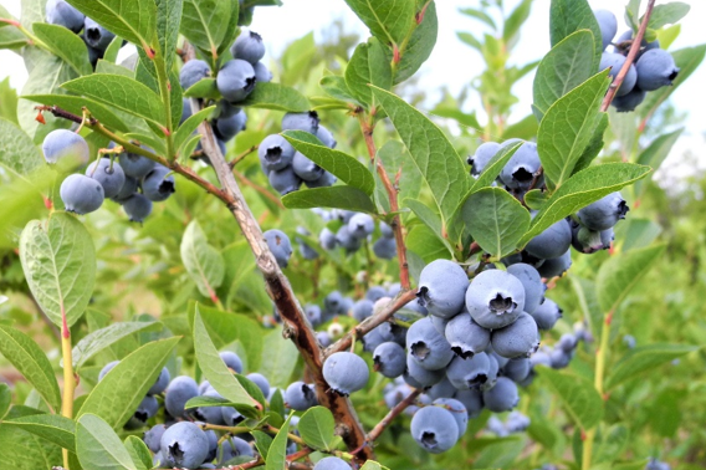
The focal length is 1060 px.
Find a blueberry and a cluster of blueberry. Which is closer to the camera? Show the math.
Blueberry: at (495, 299), depth ≈ 29.1 cm
Cluster of blueberry: at (639, 72), depth ≈ 34.9 cm
Compare the depths: 29.1 < 34.9
Closer to the camera: blueberry
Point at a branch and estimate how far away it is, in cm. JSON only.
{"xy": [638, 36], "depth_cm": 34.0}
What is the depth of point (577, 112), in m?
0.291
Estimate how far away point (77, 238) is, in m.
0.352
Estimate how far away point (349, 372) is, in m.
0.332
